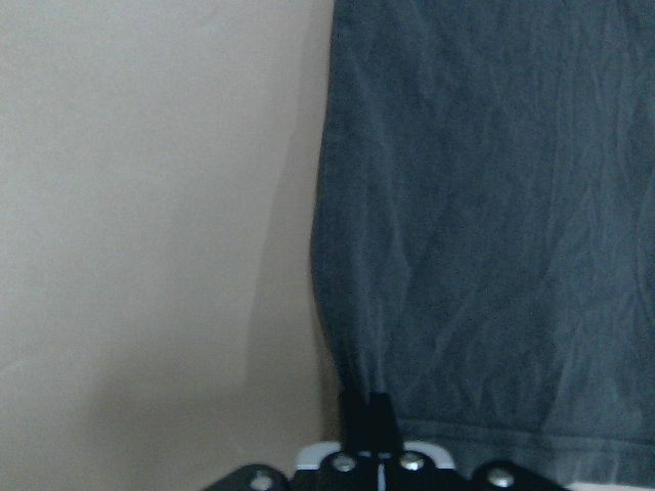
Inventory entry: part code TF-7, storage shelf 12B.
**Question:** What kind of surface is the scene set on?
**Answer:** A plain, pale beige surface

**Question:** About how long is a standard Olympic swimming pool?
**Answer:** An Olympic swimming pool is 50 metres long.

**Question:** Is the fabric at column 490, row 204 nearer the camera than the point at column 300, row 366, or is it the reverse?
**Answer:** The point at column 300, row 366.

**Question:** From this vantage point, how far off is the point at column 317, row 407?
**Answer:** About 16.8 centimeters.

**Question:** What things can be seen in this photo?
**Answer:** A dark blue-grey cloth on a pale surface, and part of a black gripper with silver screws.

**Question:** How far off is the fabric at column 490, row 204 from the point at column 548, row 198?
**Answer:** About 4.1 centimeters.

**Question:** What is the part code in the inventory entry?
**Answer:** The part code is TF-7.

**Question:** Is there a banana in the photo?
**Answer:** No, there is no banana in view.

